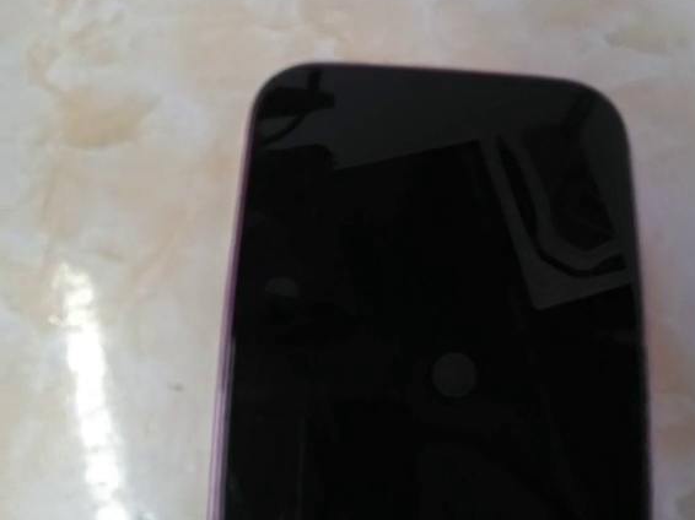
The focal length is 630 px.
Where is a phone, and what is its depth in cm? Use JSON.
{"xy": [432, 397], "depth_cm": 10.2}
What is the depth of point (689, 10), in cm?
13.0
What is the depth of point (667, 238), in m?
0.115
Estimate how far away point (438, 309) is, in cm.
10.5
